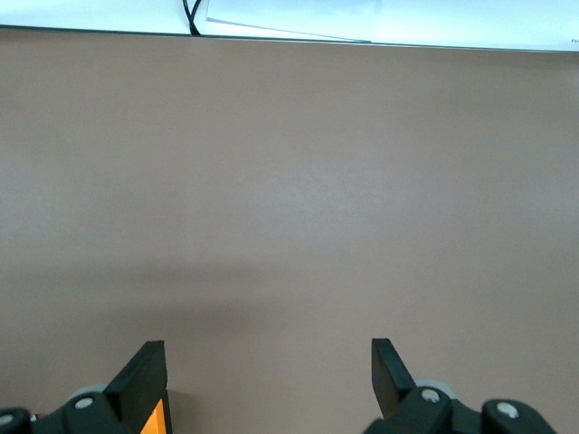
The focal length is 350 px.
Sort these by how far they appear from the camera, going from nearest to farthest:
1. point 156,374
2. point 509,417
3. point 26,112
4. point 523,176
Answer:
point 509,417
point 156,374
point 26,112
point 523,176

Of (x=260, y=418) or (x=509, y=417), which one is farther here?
(x=260, y=418)

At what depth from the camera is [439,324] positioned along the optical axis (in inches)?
24.35

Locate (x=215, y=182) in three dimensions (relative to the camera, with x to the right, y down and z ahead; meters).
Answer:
(-0.130, -0.062, 0.598)

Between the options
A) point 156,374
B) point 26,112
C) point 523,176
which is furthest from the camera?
point 523,176

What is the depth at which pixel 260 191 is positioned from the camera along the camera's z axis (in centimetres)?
60.2

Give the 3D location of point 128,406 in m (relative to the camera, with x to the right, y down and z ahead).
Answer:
(-0.055, 0.063, 0.117)

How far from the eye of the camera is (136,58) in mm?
592

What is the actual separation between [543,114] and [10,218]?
3.114ft

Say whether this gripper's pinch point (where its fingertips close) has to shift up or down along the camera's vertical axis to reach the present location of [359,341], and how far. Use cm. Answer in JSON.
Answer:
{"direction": "down", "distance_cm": 15.5}

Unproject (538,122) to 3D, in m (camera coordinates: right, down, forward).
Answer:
(0.452, -0.176, 0.634)

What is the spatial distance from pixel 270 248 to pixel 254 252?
29 millimetres

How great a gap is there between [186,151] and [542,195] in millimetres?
641

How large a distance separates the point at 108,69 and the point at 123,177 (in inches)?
7.36

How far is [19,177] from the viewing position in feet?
1.896

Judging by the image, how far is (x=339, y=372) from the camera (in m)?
0.608

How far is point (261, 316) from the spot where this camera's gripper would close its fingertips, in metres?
0.452

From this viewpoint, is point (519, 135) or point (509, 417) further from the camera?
point (519, 135)

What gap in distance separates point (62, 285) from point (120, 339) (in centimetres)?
13.2

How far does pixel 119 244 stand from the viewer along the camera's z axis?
0.587 m

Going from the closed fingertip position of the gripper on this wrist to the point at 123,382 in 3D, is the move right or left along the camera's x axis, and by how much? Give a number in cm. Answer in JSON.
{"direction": "left", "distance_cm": 4.5}

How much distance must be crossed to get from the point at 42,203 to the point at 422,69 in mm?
697

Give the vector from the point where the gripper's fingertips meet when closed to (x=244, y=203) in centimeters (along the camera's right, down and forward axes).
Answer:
(-7.0, -8.5, 43.7)

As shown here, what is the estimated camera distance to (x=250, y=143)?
1.976 feet

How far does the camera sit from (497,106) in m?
0.630

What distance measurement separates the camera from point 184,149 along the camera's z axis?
59.5 centimetres

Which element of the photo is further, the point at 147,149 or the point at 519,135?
the point at 519,135
